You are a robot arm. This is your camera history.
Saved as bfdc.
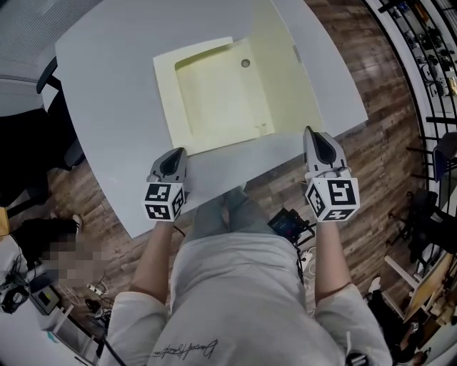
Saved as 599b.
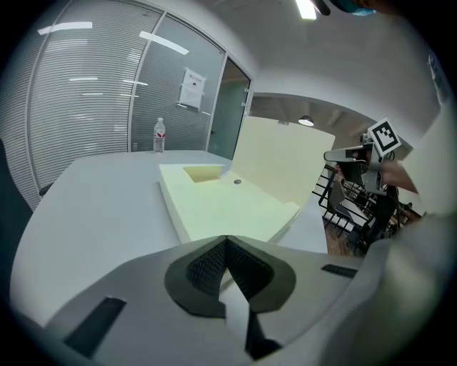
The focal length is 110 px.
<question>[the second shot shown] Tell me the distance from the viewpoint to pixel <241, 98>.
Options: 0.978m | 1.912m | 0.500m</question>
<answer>1.912m</answer>
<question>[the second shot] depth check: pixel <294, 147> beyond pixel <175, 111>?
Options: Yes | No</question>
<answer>No</answer>
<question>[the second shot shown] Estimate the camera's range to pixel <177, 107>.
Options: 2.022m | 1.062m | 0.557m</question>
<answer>1.062m</answer>
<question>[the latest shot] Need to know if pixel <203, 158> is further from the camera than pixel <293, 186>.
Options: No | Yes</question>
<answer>Yes</answer>
